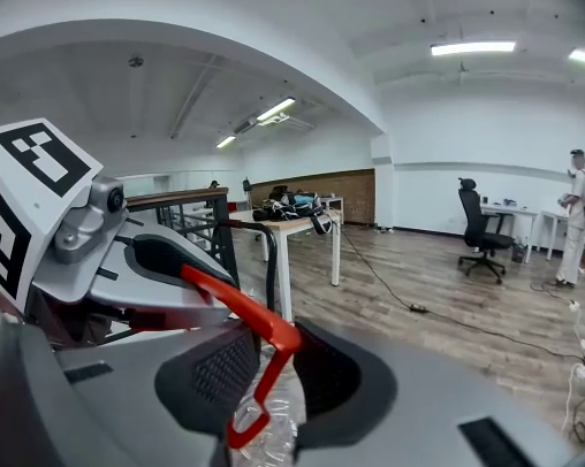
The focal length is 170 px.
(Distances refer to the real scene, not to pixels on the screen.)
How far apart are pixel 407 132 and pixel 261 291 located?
4082mm

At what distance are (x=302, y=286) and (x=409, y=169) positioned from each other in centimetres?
348.4

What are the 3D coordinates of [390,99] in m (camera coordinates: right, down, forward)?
(2.212, -2.899, 2.982)

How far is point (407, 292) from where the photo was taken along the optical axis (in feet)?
4.874

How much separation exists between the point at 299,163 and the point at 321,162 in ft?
2.577

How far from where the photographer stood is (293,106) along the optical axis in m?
3.883

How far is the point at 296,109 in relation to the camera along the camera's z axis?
4.041 meters

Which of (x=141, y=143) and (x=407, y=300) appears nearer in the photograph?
(x=407, y=300)

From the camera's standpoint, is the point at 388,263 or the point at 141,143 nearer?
the point at 388,263

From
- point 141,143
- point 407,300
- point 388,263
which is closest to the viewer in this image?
point 407,300

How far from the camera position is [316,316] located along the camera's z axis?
1300 millimetres

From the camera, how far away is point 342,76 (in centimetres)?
186.5

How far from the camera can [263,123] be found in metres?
3.946

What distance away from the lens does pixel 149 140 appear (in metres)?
4.257

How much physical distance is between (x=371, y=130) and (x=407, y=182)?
136.1cm

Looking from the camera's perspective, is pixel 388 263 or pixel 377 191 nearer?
pixel 388 263

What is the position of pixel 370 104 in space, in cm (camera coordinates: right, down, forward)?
(144.4, -231.3, 257.8)

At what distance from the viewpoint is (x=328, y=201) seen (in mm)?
4335

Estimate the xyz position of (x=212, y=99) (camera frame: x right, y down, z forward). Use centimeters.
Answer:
(-187.1, -327.5, 328.4)

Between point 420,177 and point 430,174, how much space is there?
208mm

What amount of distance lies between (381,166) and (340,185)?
4.030ft

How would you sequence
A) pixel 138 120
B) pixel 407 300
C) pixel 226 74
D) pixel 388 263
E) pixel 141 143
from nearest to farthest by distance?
pixel 407 300 < pixel 388 263 < pixel 226 74 < pixel 138 120 < pixel 141 143

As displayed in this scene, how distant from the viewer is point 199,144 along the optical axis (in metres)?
5.344
